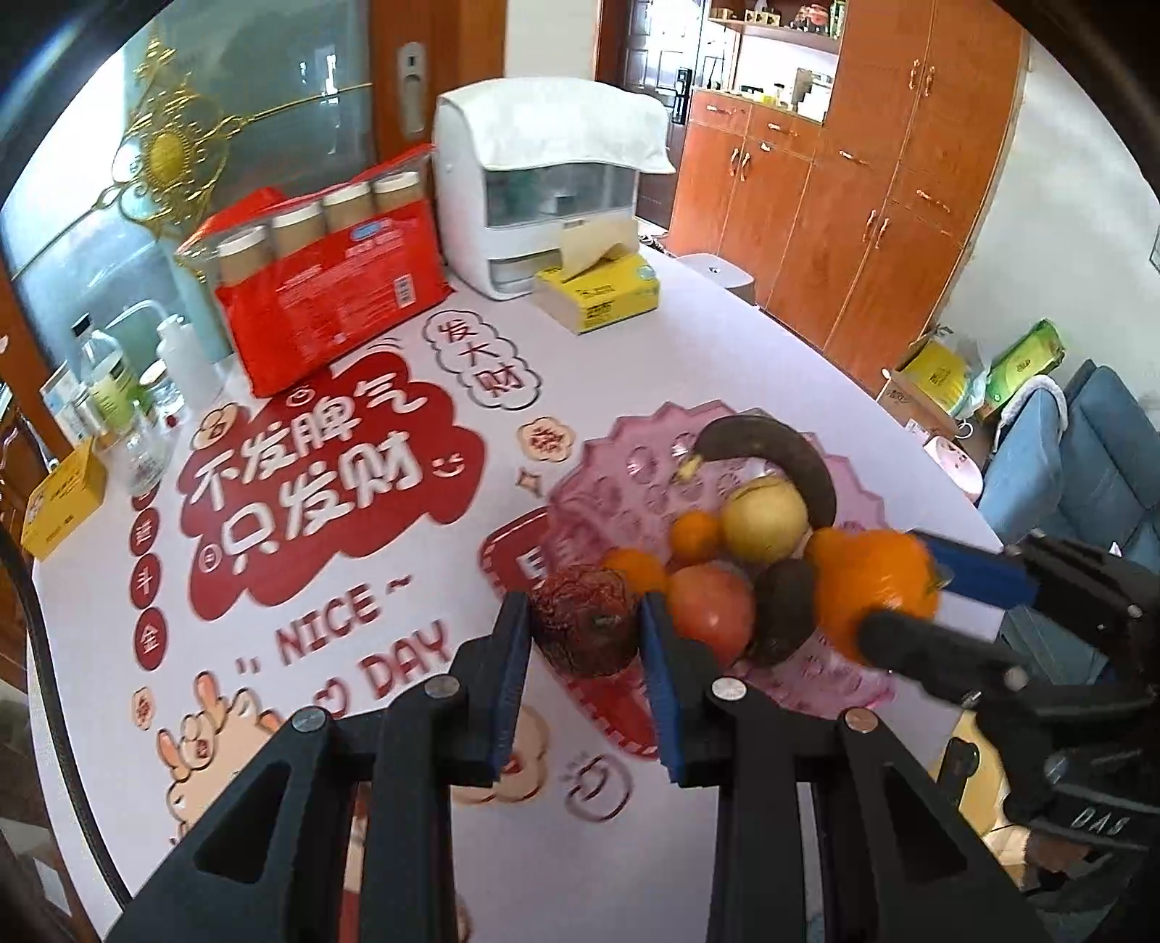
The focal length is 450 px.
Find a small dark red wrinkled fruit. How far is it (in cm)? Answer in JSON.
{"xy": [581, 621], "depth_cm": 10.8}
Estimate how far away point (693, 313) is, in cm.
57.1
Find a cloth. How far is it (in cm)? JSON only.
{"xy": [312, 472], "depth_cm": 37.3}
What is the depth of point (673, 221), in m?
2.017
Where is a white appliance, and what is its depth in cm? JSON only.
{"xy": [536, 189], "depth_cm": 45.2}
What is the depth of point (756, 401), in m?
0.469
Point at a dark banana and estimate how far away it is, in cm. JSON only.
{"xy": [768, 442], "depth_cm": 32.5}
